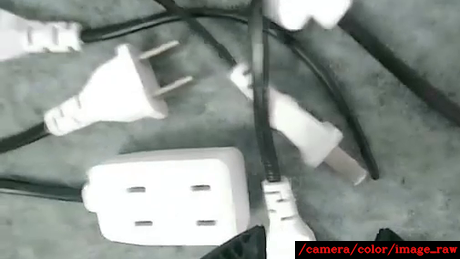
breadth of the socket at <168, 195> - 0.03 m
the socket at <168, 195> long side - 0.06 m
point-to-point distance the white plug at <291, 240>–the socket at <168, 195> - 0.05 m
